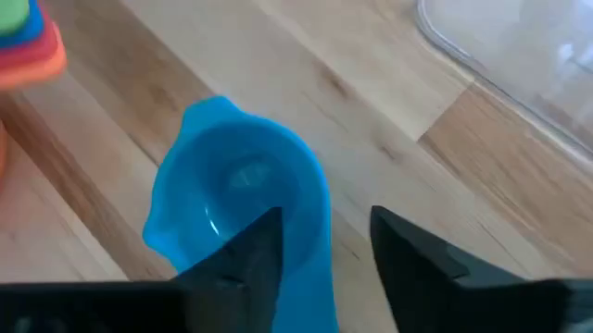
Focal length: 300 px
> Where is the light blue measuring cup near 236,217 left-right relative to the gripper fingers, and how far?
left by 4 cm
